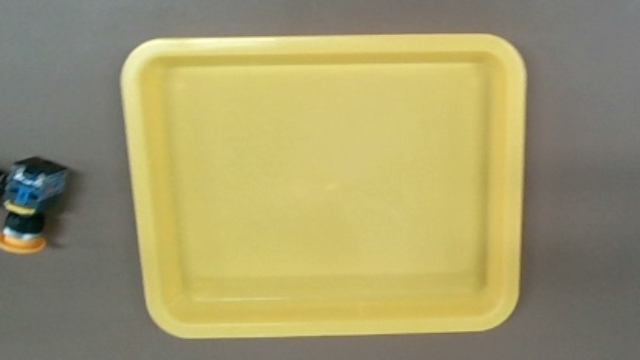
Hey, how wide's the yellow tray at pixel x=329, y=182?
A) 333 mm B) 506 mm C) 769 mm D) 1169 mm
A) 333 mm

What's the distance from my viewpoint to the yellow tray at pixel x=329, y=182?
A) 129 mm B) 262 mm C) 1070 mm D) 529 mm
D) 529 mm

